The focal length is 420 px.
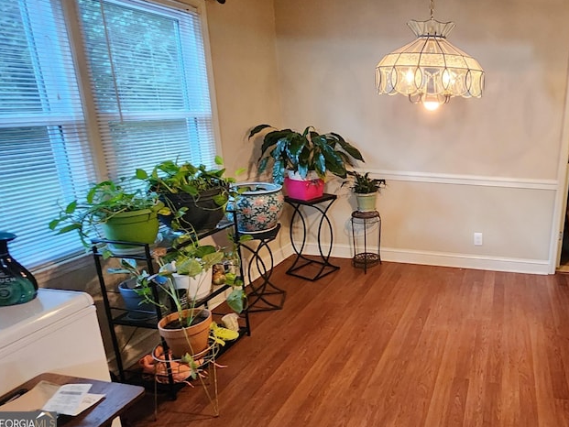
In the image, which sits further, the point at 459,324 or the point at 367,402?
the point at 459,324

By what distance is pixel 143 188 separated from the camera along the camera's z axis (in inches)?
97.4

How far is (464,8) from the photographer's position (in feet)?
10.2

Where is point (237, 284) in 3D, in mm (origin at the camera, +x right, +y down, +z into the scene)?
(-262, 398, 2365)

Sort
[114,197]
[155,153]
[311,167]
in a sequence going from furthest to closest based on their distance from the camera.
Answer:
1. [311,167]
2. [155,153]
3. [114,197]

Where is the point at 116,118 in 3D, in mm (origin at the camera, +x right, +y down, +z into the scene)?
(-916, -518, 2304)

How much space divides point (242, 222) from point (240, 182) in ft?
1.96

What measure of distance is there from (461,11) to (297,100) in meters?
1.45

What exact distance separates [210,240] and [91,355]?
164 centimetres

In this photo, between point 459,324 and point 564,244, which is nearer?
point 459,324

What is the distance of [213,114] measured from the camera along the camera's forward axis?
119 inches

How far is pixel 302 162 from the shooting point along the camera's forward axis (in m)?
3.29

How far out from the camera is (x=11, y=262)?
1.48 m

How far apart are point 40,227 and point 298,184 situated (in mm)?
1910

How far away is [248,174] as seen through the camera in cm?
352

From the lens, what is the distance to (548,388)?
2.07 m

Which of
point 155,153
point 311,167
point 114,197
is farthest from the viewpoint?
point 311,167

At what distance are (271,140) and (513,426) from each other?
2.47 metres

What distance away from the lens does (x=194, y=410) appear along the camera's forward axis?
6.74 feet

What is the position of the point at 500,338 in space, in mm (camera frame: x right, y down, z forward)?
(1292, 747, 2522)

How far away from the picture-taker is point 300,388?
218 cm

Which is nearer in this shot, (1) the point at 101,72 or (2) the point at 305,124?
(1) the point at 101,72

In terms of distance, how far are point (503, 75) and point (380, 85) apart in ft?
3.56
